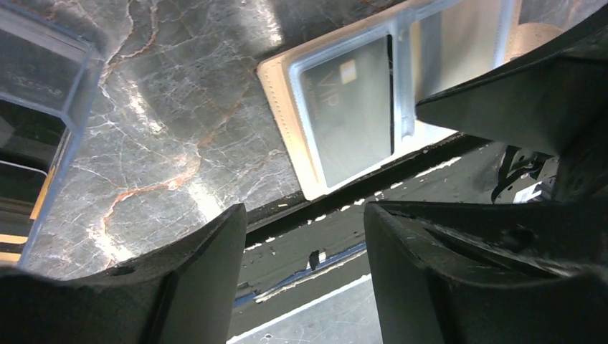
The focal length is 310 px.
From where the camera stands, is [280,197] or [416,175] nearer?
[280,197]

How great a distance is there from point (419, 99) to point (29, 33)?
191mm

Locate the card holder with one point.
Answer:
(287, 115)

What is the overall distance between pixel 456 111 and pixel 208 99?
133mm

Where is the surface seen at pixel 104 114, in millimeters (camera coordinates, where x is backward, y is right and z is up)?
(-140, -93, 27)

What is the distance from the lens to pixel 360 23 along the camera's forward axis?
6.15 inches

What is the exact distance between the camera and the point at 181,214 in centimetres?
19.1

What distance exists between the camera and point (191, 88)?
147 millimetres

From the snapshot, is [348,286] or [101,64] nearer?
[101,64]

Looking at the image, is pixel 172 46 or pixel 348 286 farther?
pixel 348 286

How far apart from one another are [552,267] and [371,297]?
0.31 m

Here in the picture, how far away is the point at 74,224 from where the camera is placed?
6.62 inches

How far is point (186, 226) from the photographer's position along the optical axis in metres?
0.20

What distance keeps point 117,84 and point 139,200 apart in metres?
0.07

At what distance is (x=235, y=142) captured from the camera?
173 millimetres

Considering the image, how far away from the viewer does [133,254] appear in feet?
0.64

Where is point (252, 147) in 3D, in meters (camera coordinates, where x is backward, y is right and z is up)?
(-0.179, -0.033, 0.015)

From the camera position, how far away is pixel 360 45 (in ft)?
0.52

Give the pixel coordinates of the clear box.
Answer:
(44,64)
